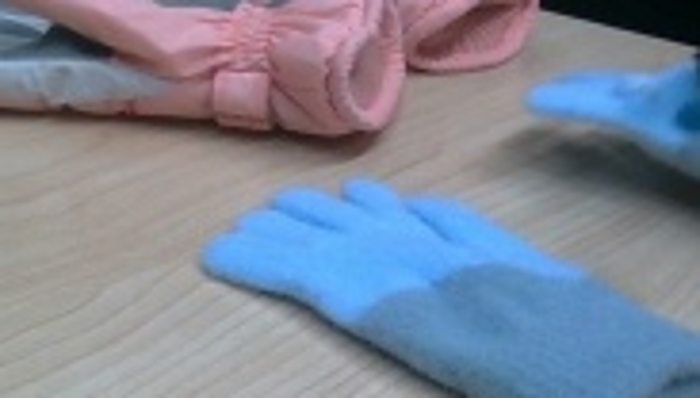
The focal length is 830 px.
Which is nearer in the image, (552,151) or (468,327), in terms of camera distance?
(468,327)

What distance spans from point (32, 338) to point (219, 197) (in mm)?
96

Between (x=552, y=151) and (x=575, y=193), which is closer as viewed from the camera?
(x=575, y=193)

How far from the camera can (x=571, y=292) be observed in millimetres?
227

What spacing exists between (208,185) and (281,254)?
65mm

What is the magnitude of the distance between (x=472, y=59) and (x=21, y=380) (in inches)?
11.56

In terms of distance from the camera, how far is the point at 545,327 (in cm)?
21.0

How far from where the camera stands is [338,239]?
0.809ft

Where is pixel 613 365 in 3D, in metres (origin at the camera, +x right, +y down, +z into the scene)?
(0.059, 0.038, 0.197)

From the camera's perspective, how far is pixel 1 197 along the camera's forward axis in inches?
10.72

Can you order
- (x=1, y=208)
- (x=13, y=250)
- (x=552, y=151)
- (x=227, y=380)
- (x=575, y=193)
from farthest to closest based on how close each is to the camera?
(x=552, y=151)
(x=575, y=193)
(x=1, y=208)
(x=13, y=250)
(x=227, y=380)

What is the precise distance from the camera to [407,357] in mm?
208

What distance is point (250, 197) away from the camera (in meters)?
0.288

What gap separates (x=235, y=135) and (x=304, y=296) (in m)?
0.124

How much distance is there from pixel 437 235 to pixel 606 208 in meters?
0.075

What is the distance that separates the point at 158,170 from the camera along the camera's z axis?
300mm

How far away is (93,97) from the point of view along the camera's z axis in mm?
323

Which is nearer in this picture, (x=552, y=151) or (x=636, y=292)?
(x=636, y=292)

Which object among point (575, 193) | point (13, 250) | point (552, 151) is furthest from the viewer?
point (552, 151)

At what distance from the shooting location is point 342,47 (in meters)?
0.301

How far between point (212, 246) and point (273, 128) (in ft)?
0.344

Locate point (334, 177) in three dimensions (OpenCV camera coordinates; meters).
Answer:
(-0.007, -0.007, 0.306)

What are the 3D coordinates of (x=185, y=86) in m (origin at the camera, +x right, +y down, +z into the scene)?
(-0.064, -0.043, 0.317)
